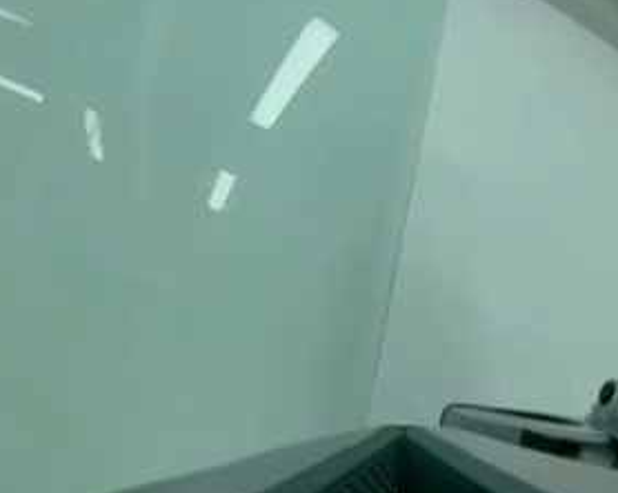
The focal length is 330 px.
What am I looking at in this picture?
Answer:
It's a tilted view of a glossy pale green panel with bright light reflections beside a plain whitish wall, with parts of some grey equipment along the bottom.
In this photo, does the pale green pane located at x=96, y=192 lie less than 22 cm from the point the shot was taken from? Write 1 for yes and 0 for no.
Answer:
0
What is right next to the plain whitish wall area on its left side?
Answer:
A glossy, pale green panel is next to it on the left.
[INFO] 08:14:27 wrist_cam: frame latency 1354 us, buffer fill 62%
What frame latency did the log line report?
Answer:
1354 us
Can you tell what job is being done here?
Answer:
No clear task is visible, as the camera just seems to be pointed up at a wall and a glossy panel.
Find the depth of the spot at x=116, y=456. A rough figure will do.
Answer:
40 cm
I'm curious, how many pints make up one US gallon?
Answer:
One US gallon is 8 US pints.
